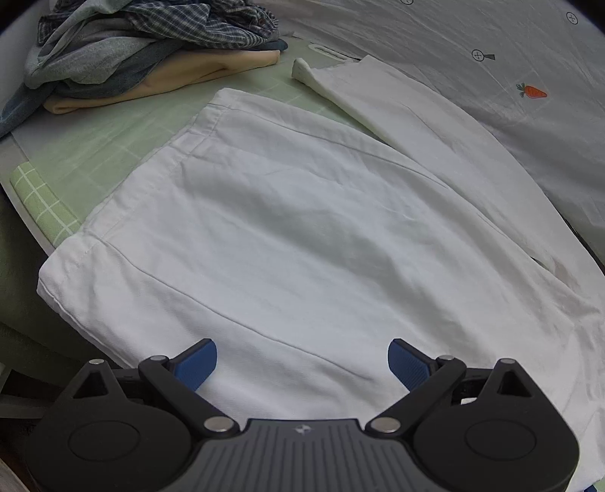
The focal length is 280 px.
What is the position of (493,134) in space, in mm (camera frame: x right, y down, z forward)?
(428, -318, 459)

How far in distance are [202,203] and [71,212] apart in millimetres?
118

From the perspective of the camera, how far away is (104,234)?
17.2cm

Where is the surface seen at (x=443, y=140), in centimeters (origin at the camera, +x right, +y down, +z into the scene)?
(23.3, -22.4, 37.8)

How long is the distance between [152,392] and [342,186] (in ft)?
0.74

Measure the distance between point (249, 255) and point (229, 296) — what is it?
0.112 feet

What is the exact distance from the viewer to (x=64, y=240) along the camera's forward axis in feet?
0.52

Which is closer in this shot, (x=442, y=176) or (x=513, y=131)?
(x=442, y=176)

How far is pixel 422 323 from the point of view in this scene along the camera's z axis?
0.667ft

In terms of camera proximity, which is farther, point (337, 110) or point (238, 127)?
point (337, 110)

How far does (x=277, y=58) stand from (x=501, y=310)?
0.45 m

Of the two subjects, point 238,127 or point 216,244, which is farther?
point 238,127

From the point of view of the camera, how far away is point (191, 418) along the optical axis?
0.206 ft

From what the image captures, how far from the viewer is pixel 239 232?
20.2 cm

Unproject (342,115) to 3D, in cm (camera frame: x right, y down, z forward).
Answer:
(5.4, -21.1, 32.1)

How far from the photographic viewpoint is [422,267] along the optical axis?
0.22 meters

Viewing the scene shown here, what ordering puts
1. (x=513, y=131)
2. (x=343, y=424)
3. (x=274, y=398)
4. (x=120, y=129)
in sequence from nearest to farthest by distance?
(x=343, y=424) → (x=274, y=398) → (x=120, y=129) → (x=513, y=131)

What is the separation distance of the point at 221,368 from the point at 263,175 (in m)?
0.16

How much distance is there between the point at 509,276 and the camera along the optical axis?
253mm

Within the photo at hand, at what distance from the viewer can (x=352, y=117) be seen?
0.32 meters

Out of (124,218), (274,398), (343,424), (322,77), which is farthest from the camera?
(322,77)

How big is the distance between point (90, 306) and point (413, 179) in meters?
0.31

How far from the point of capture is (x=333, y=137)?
279mm
